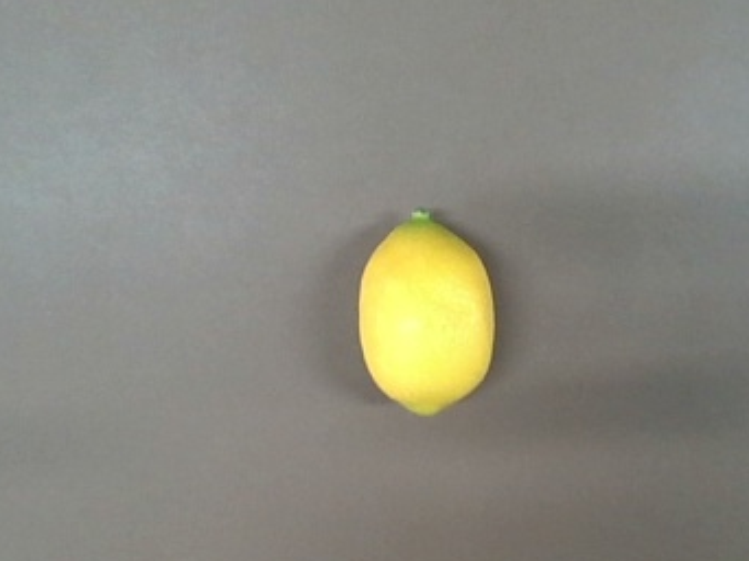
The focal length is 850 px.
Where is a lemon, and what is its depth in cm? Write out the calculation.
Position in the image: (425, 283)
Opposite edges: (427, 211), (427, 415)
Size in pixels = 415 - 211 = 204 px
Actual size ~ 9.5 cm
Depth = focal length * actual size / size in pixels = 850 * 9.5 / 204 = 39.6 cm
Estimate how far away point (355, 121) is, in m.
0.407
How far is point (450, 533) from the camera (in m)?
0.457
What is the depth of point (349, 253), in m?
0.422
